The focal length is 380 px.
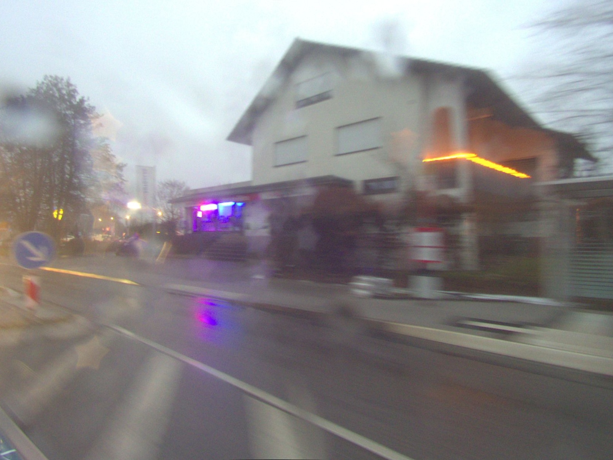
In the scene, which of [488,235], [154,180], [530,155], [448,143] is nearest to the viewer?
[488,235]

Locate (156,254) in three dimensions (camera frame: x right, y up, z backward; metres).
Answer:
(-9.96, -1.61, -24.82)

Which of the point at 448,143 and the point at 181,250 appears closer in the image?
the point at 448,143

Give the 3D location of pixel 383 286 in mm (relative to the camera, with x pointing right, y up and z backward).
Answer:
(1938, -1378, -9828)

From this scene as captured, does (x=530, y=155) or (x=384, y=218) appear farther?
(x=530, y=155)

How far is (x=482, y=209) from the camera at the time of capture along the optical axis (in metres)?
10.9

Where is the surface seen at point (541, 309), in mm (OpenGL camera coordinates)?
(4741, -1573, -8111)

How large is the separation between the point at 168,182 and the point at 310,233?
32707mm

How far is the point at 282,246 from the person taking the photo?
15396 millimetres

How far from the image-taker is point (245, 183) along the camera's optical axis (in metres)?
22.8

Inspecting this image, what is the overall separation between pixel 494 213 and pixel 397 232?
9.37ft

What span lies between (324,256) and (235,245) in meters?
8.38

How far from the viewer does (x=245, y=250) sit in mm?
20018

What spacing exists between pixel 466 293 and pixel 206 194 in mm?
18702

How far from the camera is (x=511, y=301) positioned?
29.1 feet

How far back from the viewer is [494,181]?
10.7 metres

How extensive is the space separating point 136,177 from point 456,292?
68.6 ft

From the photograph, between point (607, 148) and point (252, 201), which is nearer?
point (607, 148)

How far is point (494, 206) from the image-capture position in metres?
10.6

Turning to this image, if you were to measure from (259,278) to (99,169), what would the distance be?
30608mm

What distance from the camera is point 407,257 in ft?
42.4

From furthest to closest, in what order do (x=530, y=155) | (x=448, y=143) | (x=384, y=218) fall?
(x=530, y=155) → (x=448, y=143) → (x=384, y=218)

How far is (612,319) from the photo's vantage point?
7.21 m
